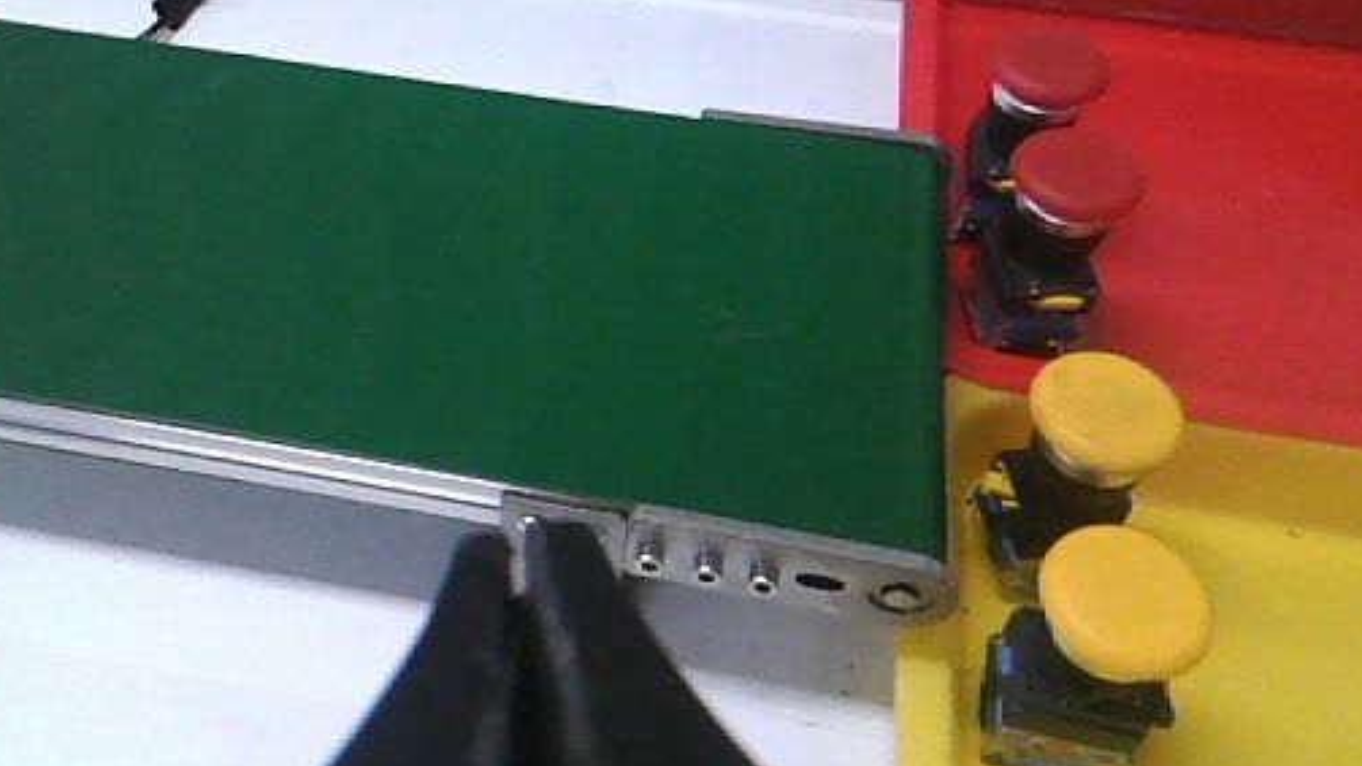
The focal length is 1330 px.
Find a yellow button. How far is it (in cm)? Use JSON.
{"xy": [1125, 599], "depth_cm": 30.3}
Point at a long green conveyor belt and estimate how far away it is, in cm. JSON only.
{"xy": [599, 301], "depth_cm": 37.9}
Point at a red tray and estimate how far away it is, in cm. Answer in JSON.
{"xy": [1244, 274], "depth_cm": 46.8}
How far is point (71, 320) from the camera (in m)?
0.38
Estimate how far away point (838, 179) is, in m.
0.41
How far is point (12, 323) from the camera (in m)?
0.37
